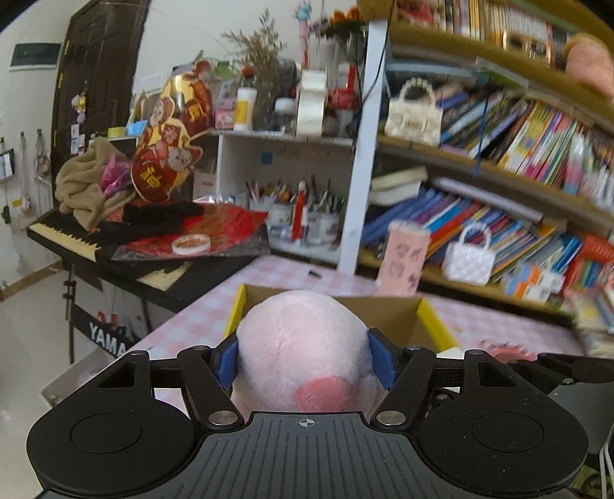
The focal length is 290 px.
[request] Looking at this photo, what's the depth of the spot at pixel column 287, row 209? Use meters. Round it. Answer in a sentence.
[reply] From the lens, the spot at pixel column 287, row 209 is about 0.86 meters away.
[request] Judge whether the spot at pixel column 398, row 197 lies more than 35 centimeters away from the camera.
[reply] yes
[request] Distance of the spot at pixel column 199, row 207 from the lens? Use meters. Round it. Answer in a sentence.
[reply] In this image, the depth of the spot at pixel column 199, row 207 is roughly 0.74 meters.
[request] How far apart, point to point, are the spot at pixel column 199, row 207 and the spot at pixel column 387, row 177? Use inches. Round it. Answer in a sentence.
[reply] The segment joining the spot at pixel column 199, row 207 and the spot at pixel column 387, row 177 has a length of 20 inches.
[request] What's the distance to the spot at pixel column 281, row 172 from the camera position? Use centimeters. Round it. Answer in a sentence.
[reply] From where the picture was taken, the spot at pixel column 281, row 172 is about 95 centimeters away.
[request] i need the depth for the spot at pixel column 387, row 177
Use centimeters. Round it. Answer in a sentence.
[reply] Seen from the camera, the spot at pixel column 387, row 177 lies at a depth of 63 centimeters.
